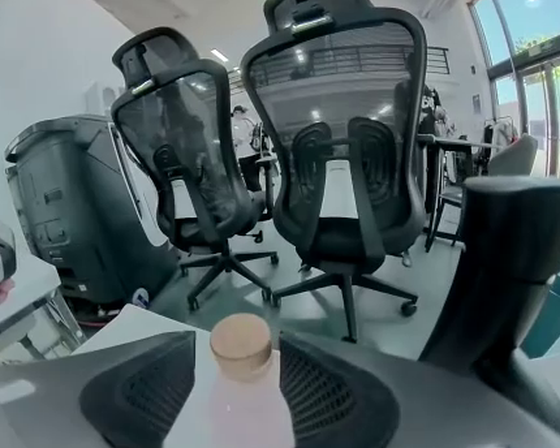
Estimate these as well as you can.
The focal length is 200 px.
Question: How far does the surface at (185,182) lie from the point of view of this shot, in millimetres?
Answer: Approximately 669mm.

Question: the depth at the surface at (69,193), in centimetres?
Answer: Approximately 51.5cm.

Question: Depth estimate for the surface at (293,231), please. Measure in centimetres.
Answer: Approximately 65.4cm.

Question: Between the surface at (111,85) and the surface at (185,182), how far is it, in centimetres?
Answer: Approximately 217.1cm.

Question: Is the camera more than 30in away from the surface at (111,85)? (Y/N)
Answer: Y.

